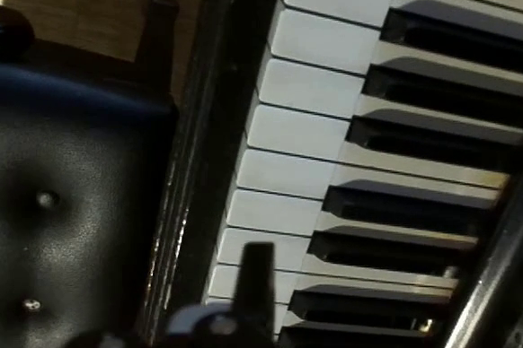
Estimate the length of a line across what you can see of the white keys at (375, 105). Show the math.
Real size ≈ 13.7 cm
Edge pixels: (259, 76), (515, 141)
Size in the image = √((515 − 259)² + (141 − 76)²) = 264 px
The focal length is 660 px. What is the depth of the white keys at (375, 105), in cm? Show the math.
Depth = focal length × real size ÷ size in the image = 660 × 13.7 ÷ 264 = 34.2 cm
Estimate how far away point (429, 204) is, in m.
0.361
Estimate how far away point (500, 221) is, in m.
0.363
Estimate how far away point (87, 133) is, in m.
0.608
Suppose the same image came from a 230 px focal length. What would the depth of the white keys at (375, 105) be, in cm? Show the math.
Depth = focal length × real size ÷ size in the image = 230 × 13.7 ÷ 264 = 11.9 cm
